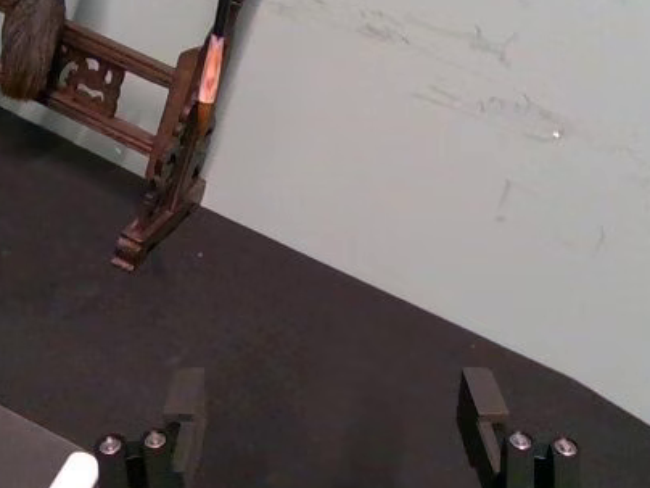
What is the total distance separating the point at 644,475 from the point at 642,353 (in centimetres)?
7.2

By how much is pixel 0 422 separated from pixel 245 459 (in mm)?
103

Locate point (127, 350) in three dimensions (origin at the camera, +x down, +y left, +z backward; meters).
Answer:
(0.052, 0.097, -0.314)

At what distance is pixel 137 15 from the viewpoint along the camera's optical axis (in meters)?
0.400

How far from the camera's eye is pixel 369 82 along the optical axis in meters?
0.382

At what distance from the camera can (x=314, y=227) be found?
432 mm

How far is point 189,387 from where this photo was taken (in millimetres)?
155

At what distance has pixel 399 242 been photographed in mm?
420

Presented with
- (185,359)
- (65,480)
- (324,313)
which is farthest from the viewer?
(324,313)

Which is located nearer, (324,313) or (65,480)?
(65,480)

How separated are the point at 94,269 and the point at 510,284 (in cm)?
25.5

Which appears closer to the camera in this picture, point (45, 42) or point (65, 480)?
point (65, 480)

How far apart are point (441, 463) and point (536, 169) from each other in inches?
6.86

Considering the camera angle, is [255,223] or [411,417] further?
[255,223]

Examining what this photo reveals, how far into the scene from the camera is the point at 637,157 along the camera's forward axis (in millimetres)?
360

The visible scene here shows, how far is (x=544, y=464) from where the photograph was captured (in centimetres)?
14.2

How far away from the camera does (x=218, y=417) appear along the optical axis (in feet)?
0.992

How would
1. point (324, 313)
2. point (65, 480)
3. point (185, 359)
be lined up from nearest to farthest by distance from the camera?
point (65, 480), point (185, 359), point (324, 313)

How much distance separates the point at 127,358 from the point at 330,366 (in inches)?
4.33

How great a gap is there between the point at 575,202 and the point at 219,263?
0.718 feet

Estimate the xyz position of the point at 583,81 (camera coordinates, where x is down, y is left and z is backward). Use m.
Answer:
(-0.091, -0.144, -0.350)

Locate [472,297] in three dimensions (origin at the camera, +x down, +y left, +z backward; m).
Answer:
(0.034, -0.096, -0.423)

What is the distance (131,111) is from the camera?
426 millimetres
